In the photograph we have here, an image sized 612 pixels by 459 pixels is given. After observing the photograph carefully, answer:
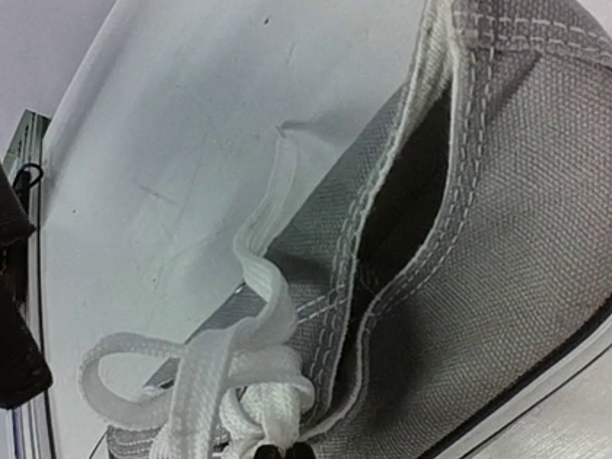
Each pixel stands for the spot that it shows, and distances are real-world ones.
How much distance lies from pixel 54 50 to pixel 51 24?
36 mm

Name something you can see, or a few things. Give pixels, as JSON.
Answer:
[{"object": "white lace", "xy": [239, 382]}]

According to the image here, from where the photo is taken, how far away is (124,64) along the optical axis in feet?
1.337

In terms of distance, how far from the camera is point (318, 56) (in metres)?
0.208

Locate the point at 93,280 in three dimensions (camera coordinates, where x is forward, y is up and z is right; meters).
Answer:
(0.333, -0.037, -0.150)

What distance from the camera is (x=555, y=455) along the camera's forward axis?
10.4 centimetres

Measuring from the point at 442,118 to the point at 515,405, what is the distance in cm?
6.6

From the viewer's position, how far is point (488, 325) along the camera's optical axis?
92 mm

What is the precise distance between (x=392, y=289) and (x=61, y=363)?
0.337 meters

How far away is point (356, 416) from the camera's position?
0.107 m

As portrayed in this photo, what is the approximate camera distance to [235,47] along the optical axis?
26.3 centimetres

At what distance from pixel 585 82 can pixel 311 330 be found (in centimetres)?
7.3

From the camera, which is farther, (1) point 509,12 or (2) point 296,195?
(2) point 296,195

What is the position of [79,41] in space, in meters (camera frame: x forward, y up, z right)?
(0.541, 0.228, -0.276)

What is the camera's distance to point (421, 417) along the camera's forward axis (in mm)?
101

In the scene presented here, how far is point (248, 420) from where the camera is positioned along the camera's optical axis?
0.097 metres

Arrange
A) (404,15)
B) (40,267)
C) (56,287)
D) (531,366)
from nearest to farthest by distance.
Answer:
(531,366) < (404,15) < (56,287) < (40,267)

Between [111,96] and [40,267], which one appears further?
[40,267]
